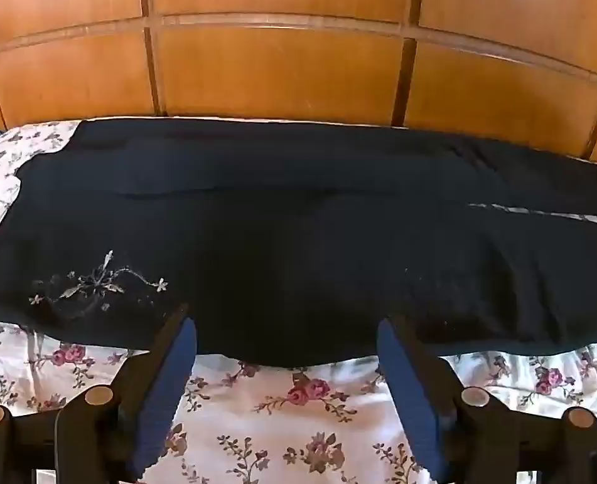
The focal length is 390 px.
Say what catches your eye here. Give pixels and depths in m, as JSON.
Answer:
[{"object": "floral quilt", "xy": [294, 456], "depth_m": 0.229}]

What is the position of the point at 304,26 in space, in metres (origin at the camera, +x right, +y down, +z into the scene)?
(0.011, -0.308, 0.488)

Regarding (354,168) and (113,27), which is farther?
(113,27)

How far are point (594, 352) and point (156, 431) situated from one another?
379mm

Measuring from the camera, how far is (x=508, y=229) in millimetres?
387

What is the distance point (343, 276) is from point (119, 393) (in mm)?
274

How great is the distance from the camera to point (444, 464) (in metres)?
0.068

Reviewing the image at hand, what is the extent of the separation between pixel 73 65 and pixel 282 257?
53.4 cm

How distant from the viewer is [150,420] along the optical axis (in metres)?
0.079

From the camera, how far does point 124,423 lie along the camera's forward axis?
7.2cm

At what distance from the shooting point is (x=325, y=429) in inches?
9.61

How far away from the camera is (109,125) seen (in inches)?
21.47

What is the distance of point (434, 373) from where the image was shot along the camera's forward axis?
0.297ft

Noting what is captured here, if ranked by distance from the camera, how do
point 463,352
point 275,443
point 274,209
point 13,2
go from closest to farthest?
point 275,443 → point 463,352 → point 274,209 → point 13,2

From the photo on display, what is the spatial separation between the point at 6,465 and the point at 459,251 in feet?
1.257

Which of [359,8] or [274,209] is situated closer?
[274,209]

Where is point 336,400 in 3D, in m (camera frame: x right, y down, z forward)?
(0.028, 0.115, 0.262)

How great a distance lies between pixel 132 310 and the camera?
0.992ft
